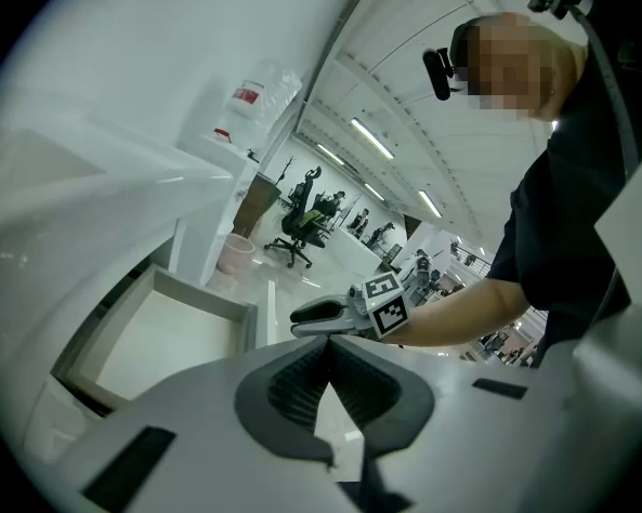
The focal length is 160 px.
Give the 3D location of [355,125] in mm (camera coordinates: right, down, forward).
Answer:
(681, -2678, 2772)

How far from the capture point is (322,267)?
274.1 centimetres

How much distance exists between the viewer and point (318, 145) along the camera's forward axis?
4.866 metres

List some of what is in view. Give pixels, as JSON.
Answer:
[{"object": "drawer", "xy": [164, 337]}]

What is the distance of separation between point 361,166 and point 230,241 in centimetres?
523.7

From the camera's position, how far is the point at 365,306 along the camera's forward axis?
249 millimetres

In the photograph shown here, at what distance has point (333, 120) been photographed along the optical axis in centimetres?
339.0

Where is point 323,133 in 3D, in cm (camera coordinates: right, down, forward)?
(4.2, -396.7, 458.2)

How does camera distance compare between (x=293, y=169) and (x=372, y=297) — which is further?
(x=293, y=169)

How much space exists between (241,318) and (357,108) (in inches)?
158.56

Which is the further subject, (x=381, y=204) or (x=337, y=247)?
(x=381, y=204)

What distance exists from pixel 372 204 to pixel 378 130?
8.285ft

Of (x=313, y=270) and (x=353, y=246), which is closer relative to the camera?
(x=313, y=270)

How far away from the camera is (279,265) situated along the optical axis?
1.938 metres

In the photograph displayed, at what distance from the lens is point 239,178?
0.655m

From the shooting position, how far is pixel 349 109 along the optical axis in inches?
112.22

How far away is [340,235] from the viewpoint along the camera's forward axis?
3.760 m

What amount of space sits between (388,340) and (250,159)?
33.49 inches
